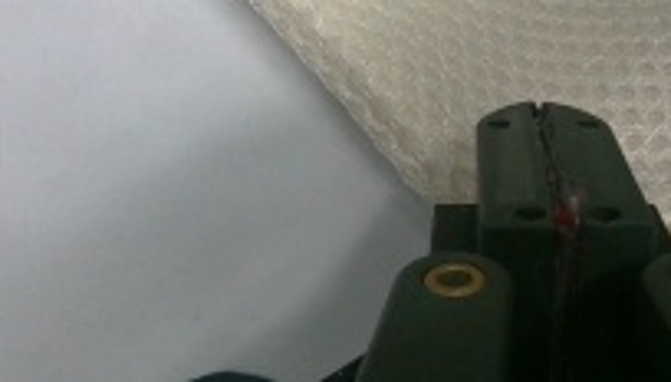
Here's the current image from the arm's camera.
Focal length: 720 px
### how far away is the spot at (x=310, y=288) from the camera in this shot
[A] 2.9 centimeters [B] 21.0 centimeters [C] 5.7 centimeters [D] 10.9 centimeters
D

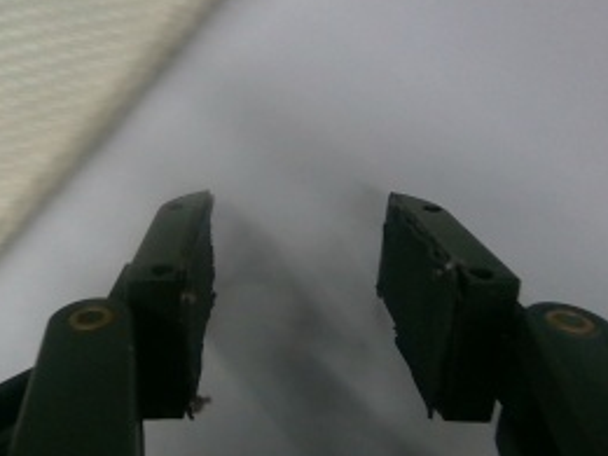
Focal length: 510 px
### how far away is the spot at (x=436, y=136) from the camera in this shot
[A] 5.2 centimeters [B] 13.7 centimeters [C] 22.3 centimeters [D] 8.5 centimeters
B

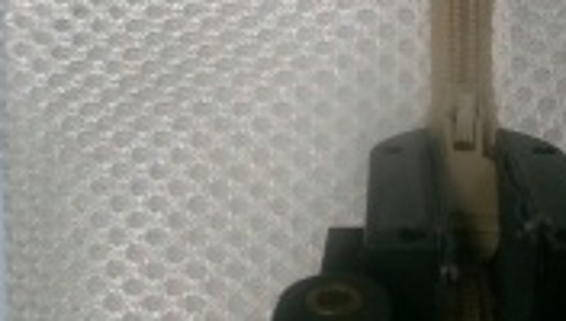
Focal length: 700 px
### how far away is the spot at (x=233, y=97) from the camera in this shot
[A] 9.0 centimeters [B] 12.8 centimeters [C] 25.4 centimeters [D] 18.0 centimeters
B

